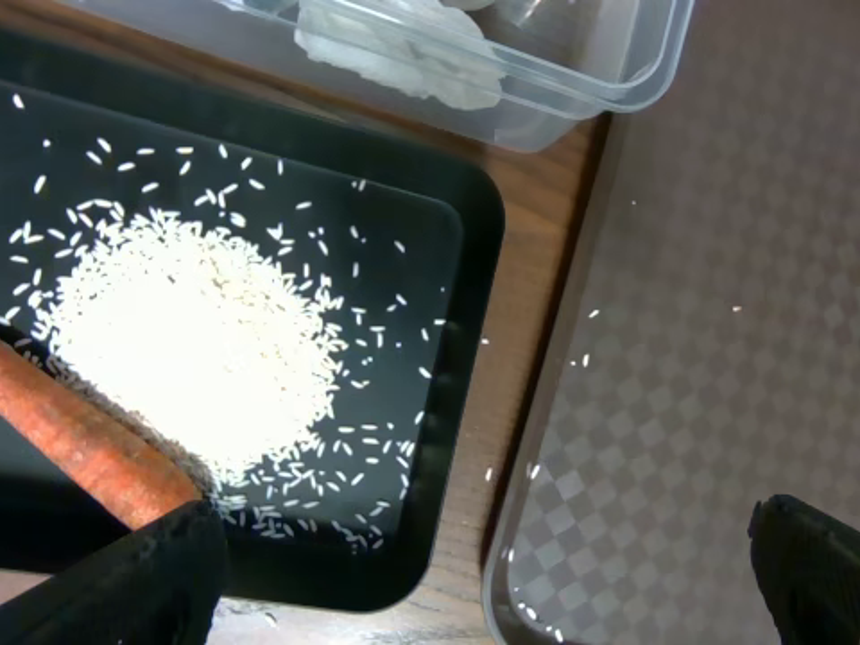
How far must the jaws travel forward to reach the level of the black tray near x=0, y=513? In metres, please. -> roughly 0.104 m
Current distance from fingertips to the dark brown serving tray near x=851, y=110? In metres, please. -> roughly 0.346 m
State the lateral offset of the black tray near x=0, y=513 with respect to the gripper tips. In metres, please. -> left by 0.196 m
